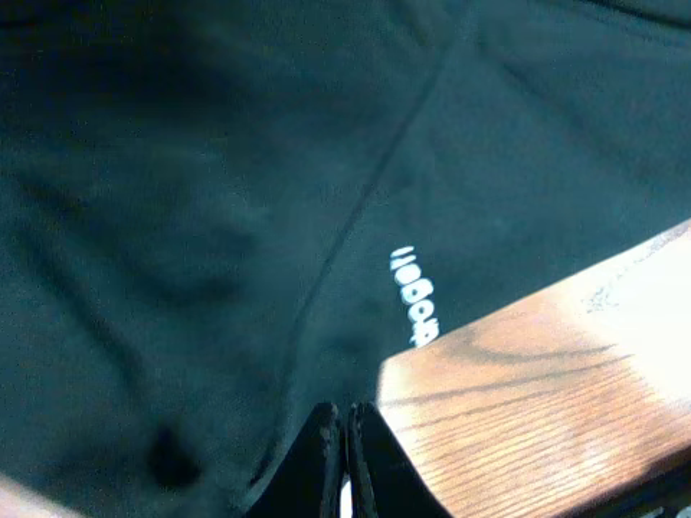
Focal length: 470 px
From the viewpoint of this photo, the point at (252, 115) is 7 in away.
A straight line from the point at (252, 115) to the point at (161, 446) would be 5 in long.
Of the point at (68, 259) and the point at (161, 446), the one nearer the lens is the point at (68, 259).
